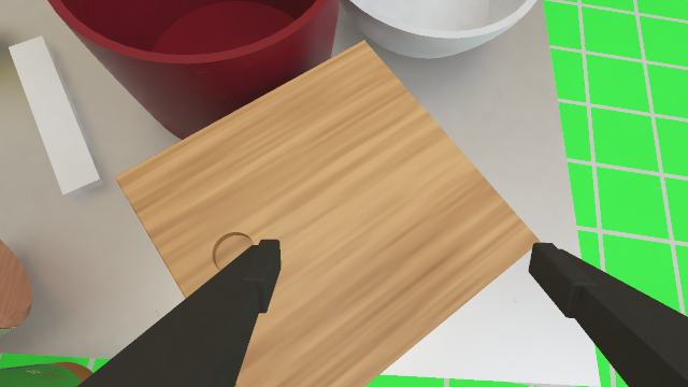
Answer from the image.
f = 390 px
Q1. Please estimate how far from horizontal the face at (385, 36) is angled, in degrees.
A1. 67

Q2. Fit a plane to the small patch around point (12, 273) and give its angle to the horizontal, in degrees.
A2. 90

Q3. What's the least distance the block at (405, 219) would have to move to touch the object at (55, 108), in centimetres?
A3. 5

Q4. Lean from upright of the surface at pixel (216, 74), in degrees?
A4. 2

